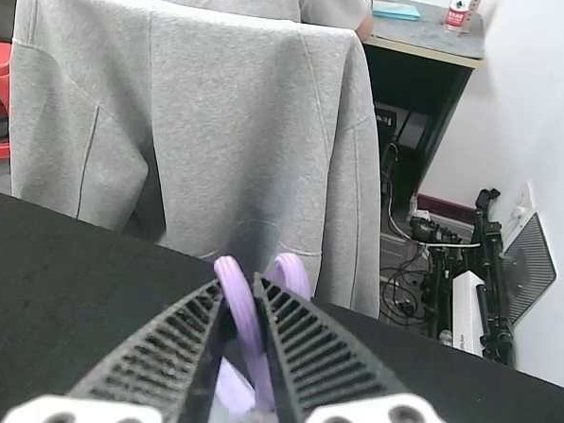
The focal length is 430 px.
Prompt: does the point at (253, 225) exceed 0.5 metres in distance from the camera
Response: yes

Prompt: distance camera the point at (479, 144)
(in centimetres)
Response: 161.2 centimetres

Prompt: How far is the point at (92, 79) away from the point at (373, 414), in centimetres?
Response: 61.5 centimetres

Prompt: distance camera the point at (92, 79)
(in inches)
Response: 22.9 inches

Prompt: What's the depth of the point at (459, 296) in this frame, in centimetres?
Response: 128.1 centimetres

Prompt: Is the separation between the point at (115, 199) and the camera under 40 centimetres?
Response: no

